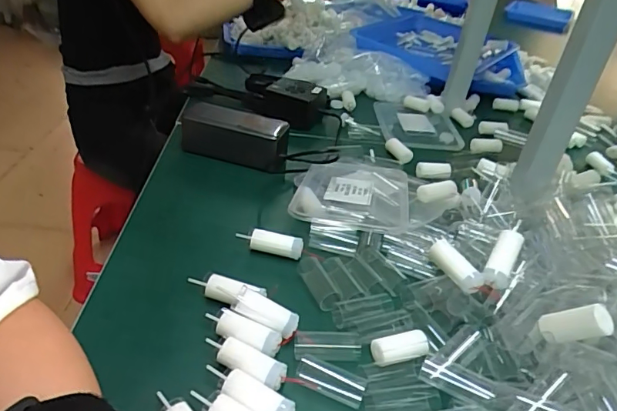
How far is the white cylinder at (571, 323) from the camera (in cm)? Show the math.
Edges: (539, 330), (611, 317)
Real span ≈ 5.0 cm
Apparent span = √((611 − 539)² + (330 − 317)²) = 73 px
Focal length ≈ 470 px
Depth = focal length × real span / apparent span = 470 × 5.0 / 73 = 32.2 cm
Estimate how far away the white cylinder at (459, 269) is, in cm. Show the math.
Edges: (432, 243), (479, 288)
Real span ≈ 5.4 cm
Apparent span = √((479 − 432)² + (288 − 243)²) = 65 px
Depth = focal length × real span / apparent span = 470 × 5.4 / 65 = 39.0 cm
